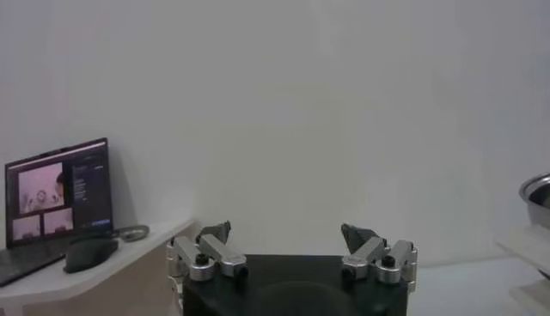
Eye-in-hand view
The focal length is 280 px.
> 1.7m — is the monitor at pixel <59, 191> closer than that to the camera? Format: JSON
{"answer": true}
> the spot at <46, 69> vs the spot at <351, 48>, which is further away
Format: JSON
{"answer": "spot at <46, 69>"}
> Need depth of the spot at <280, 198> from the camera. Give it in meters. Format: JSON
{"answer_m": 0.679}
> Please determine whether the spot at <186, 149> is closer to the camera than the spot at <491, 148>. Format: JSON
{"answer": false}
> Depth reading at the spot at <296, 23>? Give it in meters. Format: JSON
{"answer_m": 0.636}
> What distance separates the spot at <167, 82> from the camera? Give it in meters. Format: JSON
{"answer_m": 0.719}
